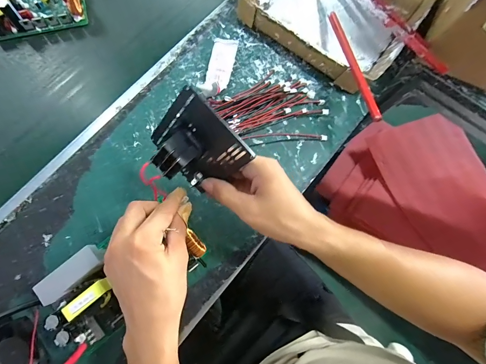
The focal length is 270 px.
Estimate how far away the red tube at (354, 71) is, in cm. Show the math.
Endpoints: (330, 13), (379, 120)
Physical size ~ 15.9 cm
Size in the image = sqrt((379 - 330)**2 + (120 - 13)**2) = 118 px
Distance = focal length * physical size / size in the image = 270 * 15.9 / 118 = 36.4 cm
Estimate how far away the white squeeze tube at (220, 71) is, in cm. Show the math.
Endpoints: (230, 39), (206, 98)
Physical size ~ 9.2 cm
Size in the image = sqrt((230 - 206)**2 + (98 - 39)**2) = 64 px
Distance = focal length * physical size / size in the image = 270 * 9.2 / 64 = 38.8 cm
